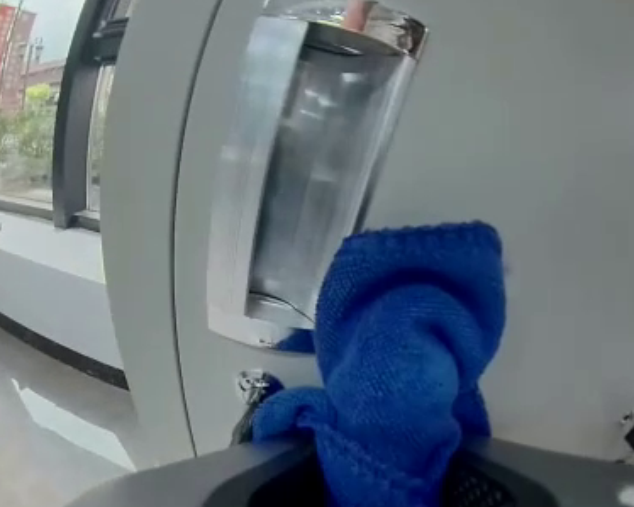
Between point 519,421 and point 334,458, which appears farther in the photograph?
point 519,421

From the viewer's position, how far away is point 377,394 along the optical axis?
6.4cm

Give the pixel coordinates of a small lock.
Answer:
(253, 385)

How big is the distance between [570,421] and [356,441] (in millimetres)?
174

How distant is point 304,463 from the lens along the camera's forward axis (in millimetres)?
68

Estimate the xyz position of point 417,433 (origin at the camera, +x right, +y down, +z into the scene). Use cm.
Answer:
(2.8, 5.2, 5.9)

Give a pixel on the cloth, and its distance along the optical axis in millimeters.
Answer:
(407,399), 61 millimeters

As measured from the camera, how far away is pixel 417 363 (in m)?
0.063

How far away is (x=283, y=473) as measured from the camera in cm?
6.0

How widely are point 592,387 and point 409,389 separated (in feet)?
0.498

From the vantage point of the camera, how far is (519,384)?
0.092 m

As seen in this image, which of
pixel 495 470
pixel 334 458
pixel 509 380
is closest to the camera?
pixel 495 470

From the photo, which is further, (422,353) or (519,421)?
(519,421)

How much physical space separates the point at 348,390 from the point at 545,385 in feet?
0.380

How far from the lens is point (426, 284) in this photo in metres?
0.073

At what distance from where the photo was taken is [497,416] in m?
0.100

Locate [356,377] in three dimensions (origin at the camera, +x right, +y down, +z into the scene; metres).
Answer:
(0.011, 0.036, 0.069)

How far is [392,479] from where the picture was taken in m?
0.056

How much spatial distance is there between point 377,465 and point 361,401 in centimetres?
2.1
